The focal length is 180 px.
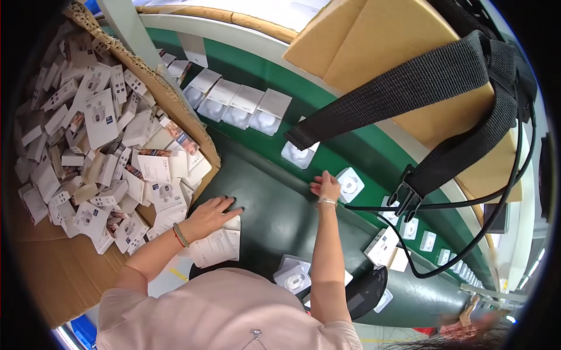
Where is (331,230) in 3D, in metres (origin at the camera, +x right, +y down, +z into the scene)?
(0.122, 0.125, 0.393)

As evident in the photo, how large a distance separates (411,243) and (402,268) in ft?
0.39

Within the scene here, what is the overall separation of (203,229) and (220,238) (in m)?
0.09

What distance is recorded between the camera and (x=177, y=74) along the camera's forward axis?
20.24 inches

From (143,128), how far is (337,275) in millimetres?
587

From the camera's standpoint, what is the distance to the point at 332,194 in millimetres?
441

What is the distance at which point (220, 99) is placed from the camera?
0.53 meters

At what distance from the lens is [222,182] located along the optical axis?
0.53m

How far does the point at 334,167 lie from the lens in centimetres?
55.7

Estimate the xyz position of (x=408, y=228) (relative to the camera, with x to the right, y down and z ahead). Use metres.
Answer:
(0.504, 0.204, 0.546)

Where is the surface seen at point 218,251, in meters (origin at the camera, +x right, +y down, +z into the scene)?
(-0.163, 0.199, 0.431)

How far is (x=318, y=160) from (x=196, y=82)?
50.5cm

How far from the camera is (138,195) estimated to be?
41.3cm

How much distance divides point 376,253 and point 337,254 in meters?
0.27

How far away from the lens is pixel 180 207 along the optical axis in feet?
1.34

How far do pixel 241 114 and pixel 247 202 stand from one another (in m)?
0.28

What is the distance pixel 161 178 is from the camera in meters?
0.41

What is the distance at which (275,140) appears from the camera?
54.7cm
